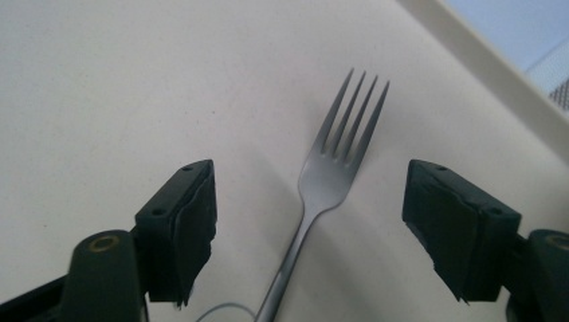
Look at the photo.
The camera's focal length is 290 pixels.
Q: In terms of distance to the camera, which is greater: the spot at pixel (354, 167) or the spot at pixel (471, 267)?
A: The spot at pixel (354, 167).
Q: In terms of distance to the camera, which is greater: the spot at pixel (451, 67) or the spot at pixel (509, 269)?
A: The spot at pixel (451, 67).
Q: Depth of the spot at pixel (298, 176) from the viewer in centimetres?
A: 14.3 cm.
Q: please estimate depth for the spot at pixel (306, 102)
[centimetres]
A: 15.1 cm.
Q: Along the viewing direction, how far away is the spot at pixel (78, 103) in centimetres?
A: 15.9 cm.
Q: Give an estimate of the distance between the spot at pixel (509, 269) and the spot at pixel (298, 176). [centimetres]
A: 9.1 cm.
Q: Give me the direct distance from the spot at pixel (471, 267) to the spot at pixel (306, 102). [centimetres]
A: 10.5 cm.
